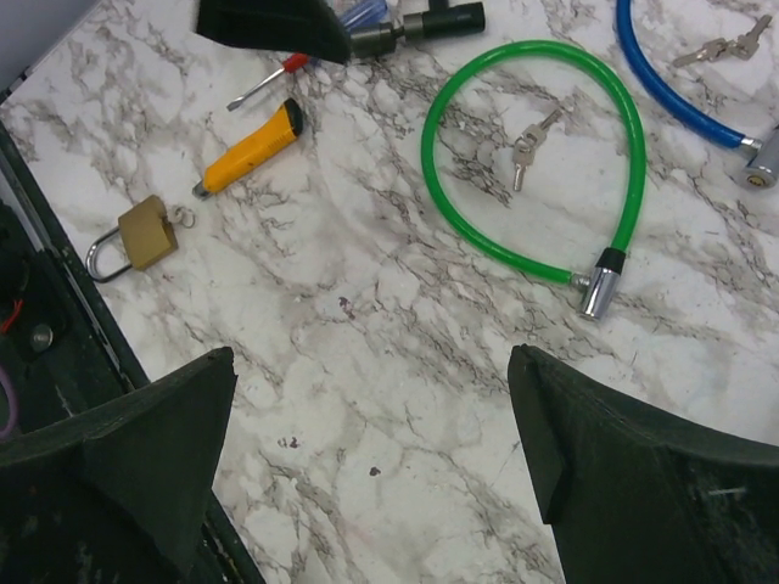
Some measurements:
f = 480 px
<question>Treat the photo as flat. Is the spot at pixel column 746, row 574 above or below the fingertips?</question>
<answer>The spot at pixel column 746, row 574 appears below the fingertips in the photo.</answer>
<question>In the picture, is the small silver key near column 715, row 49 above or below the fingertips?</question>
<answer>The small silver key near column 715, row 49 appears above the fingertips in the picture.</answer>
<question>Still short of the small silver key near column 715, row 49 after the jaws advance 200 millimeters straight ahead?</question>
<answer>Yes.</answer>
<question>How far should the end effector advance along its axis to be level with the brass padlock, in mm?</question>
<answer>Estimated 295 millimeters.</answer>
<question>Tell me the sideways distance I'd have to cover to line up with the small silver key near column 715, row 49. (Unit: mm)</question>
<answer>About 277 millimeters right, I think.</answer>
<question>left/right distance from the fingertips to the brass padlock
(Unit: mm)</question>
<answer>About 254 millimeters left.</answer>
